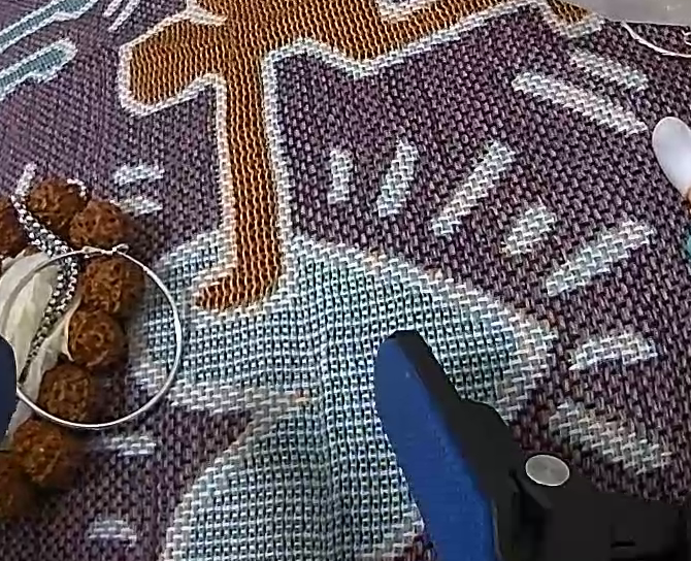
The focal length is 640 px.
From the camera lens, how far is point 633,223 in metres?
0.15

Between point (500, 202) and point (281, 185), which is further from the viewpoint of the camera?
point (281, 185)

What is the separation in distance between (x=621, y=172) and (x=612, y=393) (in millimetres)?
58

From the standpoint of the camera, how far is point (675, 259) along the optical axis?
0.475 ft

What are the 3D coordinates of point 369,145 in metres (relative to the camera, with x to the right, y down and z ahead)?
(0.008, -0.039, 0.184)

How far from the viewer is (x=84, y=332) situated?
16.0 cm

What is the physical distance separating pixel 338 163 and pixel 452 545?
4.86 inches

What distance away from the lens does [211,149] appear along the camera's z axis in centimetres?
20.0

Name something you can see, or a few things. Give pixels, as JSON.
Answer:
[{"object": "thin silver hoop", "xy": [157, 347]}]

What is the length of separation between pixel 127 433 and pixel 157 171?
88 mm

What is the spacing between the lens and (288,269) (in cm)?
17.5

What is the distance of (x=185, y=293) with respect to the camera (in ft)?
0.59

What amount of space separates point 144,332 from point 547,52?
14.7cm

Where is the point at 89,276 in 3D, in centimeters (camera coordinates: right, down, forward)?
(-7.1, 0.0, 16.8)

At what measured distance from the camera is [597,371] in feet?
0.46

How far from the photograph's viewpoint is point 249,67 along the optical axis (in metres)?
0.21

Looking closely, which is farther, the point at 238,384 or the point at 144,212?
the point at 144,212

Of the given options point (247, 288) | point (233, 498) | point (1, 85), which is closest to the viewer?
point (233, 498)
